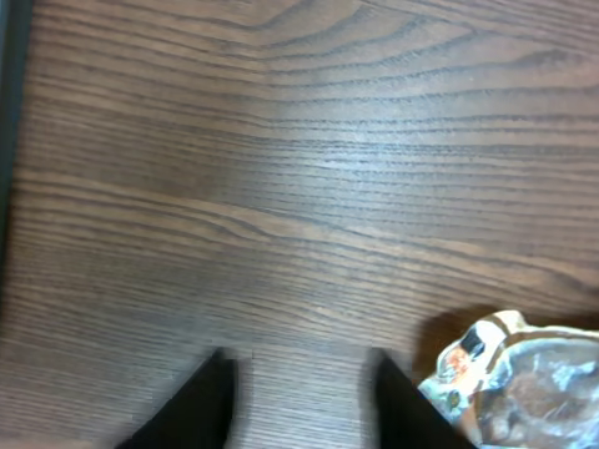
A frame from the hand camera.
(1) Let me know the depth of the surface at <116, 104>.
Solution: 21.9 cm
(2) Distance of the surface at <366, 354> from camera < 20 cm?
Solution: No
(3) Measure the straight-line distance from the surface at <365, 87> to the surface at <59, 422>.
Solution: 27.3 cm
